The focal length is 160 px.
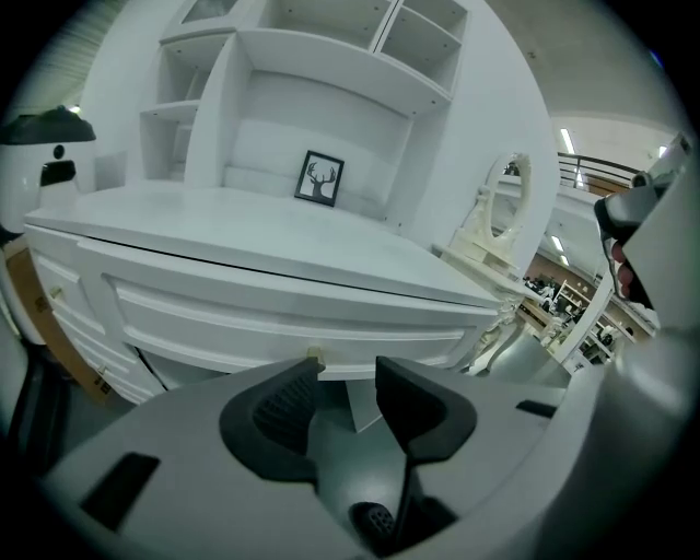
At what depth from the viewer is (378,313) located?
0.551 feet

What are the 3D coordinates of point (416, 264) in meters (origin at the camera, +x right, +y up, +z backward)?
(0.109, 0.024, -0.270)

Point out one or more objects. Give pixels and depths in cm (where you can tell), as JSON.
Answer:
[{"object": "white desk", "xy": [275, 235], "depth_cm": 17.5}, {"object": "closed drawer", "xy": [296, 323], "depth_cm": 15.8}, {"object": "shelves", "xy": [329, 67]}]

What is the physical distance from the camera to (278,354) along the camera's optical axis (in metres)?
0.162

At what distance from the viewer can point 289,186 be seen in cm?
60.7

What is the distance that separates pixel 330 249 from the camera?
0.624ft

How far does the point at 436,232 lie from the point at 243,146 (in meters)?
1.071

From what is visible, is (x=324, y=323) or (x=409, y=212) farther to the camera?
(x=409, y=212)

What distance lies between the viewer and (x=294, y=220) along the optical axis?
27.4 centimetres

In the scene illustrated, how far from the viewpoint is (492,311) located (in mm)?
249

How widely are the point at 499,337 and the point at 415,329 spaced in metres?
1.504

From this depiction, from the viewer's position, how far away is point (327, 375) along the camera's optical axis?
0.185 m

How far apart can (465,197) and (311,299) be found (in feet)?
3.767

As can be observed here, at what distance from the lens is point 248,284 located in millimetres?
125

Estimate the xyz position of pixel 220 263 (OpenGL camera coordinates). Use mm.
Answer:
(-116, 14, -123)

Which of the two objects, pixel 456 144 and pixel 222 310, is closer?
pixel 222 310

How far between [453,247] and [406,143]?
26.17 inches
